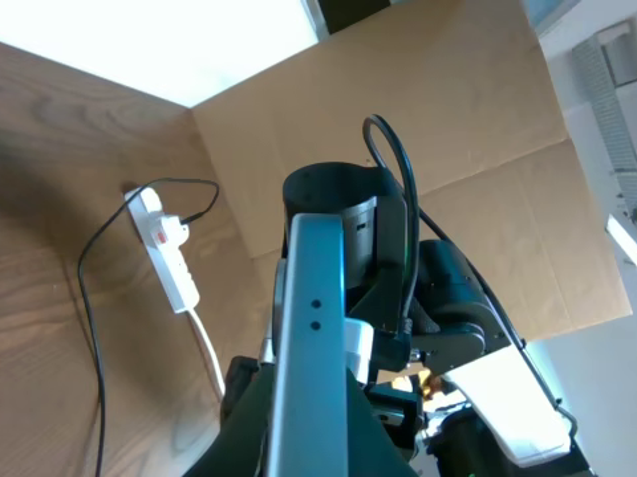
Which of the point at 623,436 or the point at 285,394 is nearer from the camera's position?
the point at 285,394

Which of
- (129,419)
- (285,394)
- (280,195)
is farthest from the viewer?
(280,195)

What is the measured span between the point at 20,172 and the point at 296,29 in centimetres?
62.8

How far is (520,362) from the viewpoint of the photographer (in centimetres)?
31.5

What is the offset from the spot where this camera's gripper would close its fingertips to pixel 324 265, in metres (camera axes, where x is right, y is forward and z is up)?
(0.007, 0.004, 0.028)

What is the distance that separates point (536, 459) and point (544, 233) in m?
0.687

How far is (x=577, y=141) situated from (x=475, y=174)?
10.782 feet

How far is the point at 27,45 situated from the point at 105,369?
0.439 m

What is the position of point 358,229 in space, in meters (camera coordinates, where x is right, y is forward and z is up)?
(0.022, 0.243, 0.005)

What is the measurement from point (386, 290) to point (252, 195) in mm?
866

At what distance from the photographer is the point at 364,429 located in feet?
0.217

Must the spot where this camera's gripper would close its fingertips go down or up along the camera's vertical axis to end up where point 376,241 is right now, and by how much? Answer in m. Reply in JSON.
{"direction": "up", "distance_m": 0.032}

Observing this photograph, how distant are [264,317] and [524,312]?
0.602m

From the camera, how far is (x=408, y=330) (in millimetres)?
270

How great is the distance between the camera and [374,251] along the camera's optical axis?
0.262 m

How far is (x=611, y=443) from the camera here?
3.657 meters

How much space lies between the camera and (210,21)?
70.7 centimetres

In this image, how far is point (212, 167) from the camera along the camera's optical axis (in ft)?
3.585

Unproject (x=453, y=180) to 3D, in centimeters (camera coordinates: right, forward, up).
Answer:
(29.9, 97.7, 12.9)

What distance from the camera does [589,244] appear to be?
3.125 feet

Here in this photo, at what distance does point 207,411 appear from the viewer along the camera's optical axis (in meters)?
0.671

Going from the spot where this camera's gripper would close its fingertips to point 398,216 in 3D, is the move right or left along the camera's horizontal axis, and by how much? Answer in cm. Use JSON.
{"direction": "right", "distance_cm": 5.1}

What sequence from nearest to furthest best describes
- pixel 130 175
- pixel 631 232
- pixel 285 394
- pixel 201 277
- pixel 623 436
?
pixel 285 394
pixel 130 175
pixel 201 277
pixel 631 232
pixel 623 436

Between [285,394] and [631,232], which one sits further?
[631,232]

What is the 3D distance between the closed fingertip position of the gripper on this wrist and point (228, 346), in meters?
0.769

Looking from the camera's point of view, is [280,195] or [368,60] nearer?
[368,60]

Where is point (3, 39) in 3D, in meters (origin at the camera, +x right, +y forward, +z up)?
(-0.397, 0.520, 0.252)
